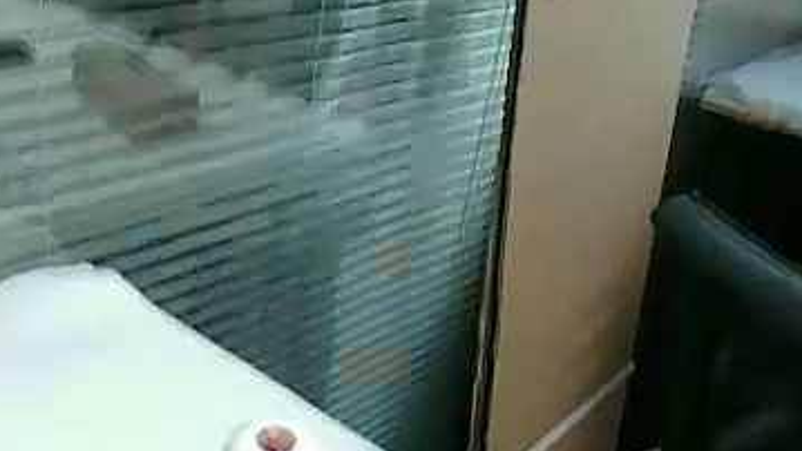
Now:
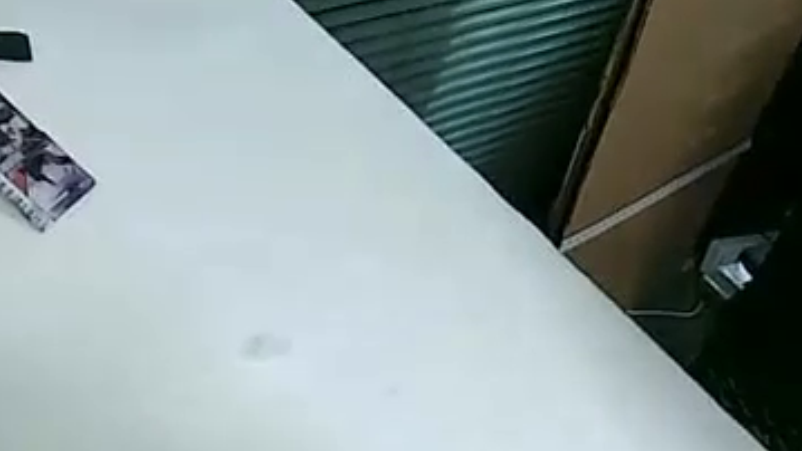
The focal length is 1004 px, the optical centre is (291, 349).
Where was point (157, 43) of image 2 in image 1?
[54, 378]
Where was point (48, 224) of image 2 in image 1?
out of view
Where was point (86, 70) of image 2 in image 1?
out of view
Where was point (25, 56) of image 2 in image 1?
out of view
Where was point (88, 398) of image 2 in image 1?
out of view
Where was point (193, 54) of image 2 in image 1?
[88, 382]
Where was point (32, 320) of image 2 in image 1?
out of view
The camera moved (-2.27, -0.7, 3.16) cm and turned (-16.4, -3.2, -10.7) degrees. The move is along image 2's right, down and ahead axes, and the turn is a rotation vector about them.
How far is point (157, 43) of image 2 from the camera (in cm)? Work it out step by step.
In image 1: (54, 378)
Lens distortion: small
With the camera's turn undone = (54, 378) rotated by (16.4, 3.2, 10.7) degrees = (131, 46)
Shift in x = 131 - 157 = -26 px
Pixels from centre = 131 - 291 = -160 px
Depth = (focal length * move right - pixels from centre * move ahead) / shift = (1004 * (-2.27) - (-160) * 3.16) / (-26) = (-2279.08 - (-505.6)) / (-26) = -1773.48 / (-26) = 68.2 cm
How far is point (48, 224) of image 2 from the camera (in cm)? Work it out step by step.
In image 1: out of view, so can't triangulate
Estimated depth ~ 55.3 cm
